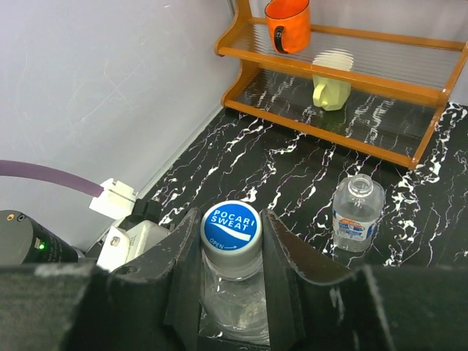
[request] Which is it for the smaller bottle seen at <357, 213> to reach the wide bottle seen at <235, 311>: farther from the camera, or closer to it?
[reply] closer
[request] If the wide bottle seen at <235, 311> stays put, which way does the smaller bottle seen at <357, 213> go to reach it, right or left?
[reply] left
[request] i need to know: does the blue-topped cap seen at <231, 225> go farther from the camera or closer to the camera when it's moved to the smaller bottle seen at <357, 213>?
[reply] farther
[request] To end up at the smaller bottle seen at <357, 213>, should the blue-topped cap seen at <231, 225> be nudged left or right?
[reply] right
